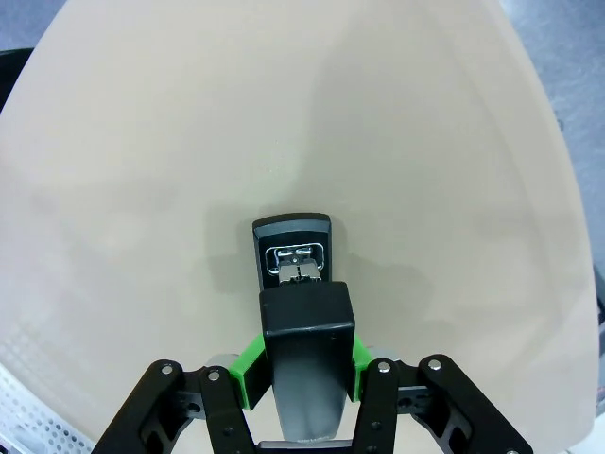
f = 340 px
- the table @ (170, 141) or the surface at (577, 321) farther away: The surface at (577, 321)
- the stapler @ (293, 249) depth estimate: 14 cm
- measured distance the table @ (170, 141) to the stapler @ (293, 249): 7 cm
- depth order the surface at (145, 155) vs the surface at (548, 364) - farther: The surface at (548, 364)
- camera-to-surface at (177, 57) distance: 12 cm
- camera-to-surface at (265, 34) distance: 11 cm
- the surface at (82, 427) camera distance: 29 cm
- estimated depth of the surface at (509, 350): 18 cm
